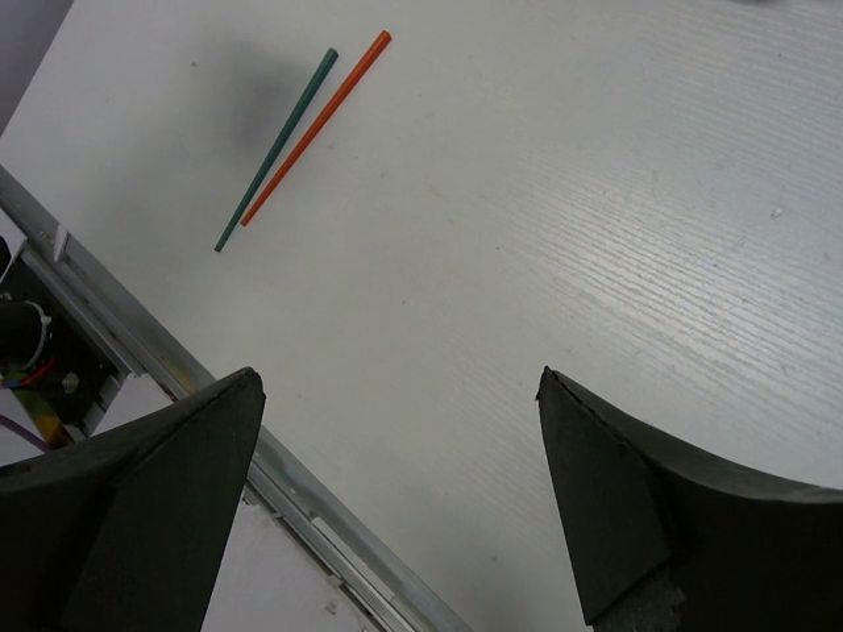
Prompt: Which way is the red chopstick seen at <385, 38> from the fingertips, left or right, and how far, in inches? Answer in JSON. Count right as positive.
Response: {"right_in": -0.9}

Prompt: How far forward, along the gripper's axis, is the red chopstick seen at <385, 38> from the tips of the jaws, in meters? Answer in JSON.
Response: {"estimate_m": 0.332}

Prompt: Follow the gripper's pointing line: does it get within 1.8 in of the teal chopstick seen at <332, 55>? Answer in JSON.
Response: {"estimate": false}

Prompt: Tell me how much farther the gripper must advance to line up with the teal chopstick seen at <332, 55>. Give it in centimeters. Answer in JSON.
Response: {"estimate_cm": 34.2}

